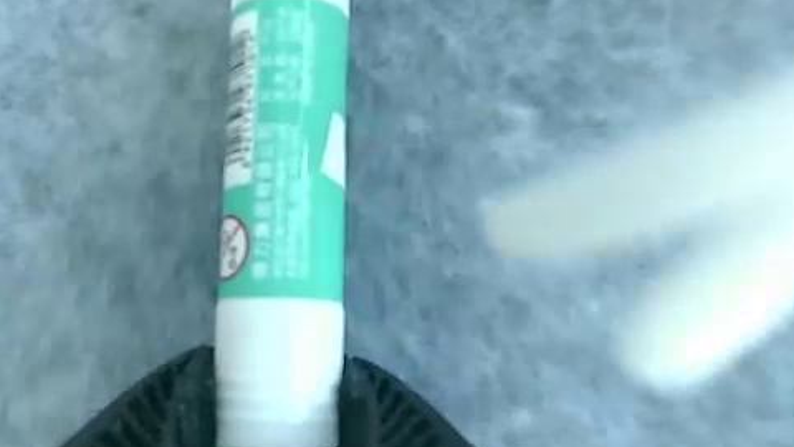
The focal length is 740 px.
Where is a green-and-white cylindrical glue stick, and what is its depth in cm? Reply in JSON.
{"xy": [286, 166], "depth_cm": 11.3}
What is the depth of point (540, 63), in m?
0.134
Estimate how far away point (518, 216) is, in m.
0.131
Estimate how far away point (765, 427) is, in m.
0.121
